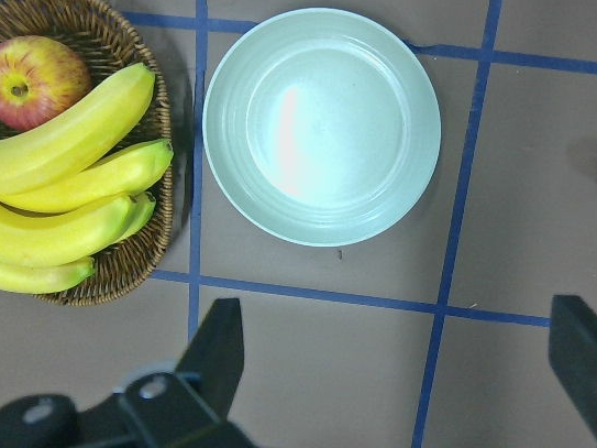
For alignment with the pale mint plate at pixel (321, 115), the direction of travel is left.
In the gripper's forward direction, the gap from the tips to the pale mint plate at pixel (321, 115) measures 29.4 cm.
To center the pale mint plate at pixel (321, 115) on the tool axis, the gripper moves 5.0 cm left and 3.7 cm up.
